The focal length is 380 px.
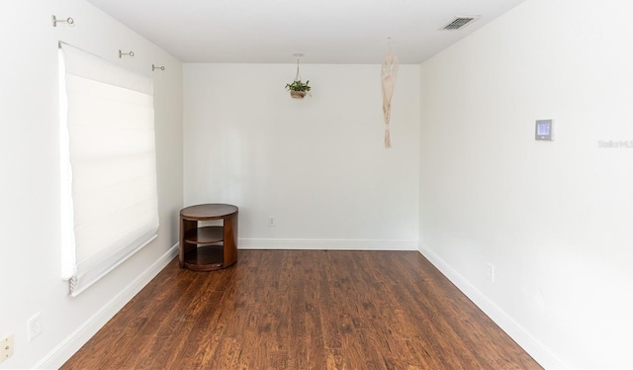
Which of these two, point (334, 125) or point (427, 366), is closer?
point (427, 366)

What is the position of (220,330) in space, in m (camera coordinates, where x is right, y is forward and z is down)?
(-0.68, 2.66, 1.03)

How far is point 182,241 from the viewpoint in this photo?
397 cm

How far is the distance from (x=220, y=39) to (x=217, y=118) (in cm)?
134

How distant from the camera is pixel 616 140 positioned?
178 cm

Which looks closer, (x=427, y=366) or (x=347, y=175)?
(x=427, y=366)

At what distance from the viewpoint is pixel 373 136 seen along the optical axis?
4.66 meters

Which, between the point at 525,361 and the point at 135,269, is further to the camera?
the point at 135,269

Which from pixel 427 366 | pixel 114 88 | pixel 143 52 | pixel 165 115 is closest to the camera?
pixel 427 366

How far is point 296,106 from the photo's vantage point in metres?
4.62

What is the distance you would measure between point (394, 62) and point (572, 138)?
1.62 metres

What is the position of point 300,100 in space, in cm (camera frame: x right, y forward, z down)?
(-20, 462, -104)

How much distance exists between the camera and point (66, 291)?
2330 mm

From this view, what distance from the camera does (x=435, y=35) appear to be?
3264 mm

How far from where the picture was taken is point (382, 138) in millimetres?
4652

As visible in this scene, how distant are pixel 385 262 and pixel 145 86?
3.04m

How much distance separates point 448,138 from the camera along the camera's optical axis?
376 centimetres

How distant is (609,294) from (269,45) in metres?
3.21

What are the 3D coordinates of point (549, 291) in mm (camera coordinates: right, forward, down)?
(1394, 2252, 636)

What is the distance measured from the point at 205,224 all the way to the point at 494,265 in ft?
10.8

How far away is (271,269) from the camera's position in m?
3.97

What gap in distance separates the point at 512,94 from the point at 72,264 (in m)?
3.07

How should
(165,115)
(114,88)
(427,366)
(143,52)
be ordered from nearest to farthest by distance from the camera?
(427,366), (114,88), (143,52), (165,115)
